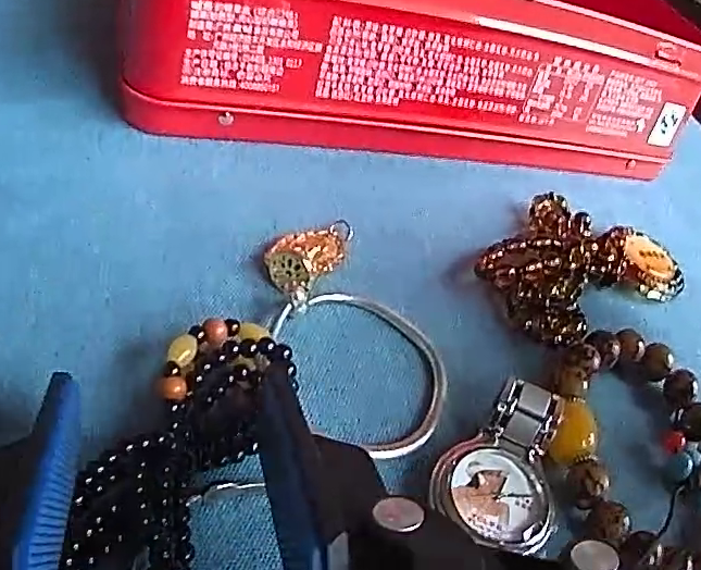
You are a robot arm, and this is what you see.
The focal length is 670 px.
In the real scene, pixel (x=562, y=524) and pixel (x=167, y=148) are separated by 15.8 centimeters, point to point.
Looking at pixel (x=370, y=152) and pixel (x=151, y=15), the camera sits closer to pixel (x=151, y=15).
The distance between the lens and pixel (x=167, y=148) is 20.2 centimeters.
